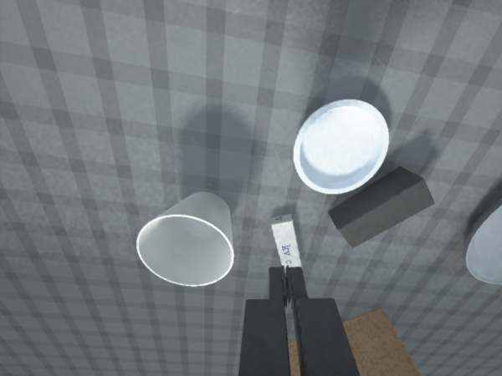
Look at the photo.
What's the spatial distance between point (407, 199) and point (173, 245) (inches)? 7.7
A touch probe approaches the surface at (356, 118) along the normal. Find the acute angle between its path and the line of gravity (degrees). 1
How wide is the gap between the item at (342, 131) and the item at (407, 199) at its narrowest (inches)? 0.5
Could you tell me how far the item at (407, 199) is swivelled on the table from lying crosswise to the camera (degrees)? 41
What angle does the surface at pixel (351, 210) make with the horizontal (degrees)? 90
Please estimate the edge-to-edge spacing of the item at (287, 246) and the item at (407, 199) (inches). 1.4
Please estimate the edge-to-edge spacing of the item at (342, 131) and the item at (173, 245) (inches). 2.7
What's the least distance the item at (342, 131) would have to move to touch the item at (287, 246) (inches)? 1.4
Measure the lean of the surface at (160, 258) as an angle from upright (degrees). 10
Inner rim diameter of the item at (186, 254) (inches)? 2.6
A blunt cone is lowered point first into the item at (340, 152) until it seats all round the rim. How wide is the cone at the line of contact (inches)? 2.5
